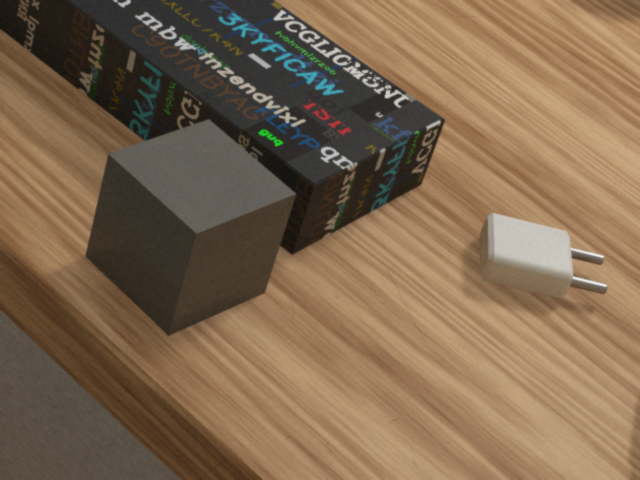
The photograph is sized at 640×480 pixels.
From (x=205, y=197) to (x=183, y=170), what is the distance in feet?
0.05

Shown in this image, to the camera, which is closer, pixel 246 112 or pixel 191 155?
pixel 191 155

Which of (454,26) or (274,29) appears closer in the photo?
(274,29)

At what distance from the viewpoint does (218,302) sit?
0.62 m

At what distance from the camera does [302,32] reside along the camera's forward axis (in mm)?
725

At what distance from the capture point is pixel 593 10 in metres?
0.89

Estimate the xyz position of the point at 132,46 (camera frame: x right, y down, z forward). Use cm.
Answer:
(-7.5, -7.8, 68.3)

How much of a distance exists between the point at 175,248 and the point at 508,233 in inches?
6.26

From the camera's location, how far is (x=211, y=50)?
2.282ft

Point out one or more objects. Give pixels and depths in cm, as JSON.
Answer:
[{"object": "plug", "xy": [532, 257], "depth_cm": 67.9}]

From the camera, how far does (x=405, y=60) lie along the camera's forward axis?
31.45 inches

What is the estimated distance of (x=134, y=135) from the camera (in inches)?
27.51

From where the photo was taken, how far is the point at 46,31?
2.336 ft

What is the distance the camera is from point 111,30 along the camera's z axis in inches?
27.09

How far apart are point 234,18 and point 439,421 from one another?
20.7 cm

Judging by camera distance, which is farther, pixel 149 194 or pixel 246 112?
pixel 246 112

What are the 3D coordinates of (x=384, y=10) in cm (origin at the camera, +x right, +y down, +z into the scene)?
(3.2, -11.2, 83.0)

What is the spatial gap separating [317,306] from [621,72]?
27.1 cm
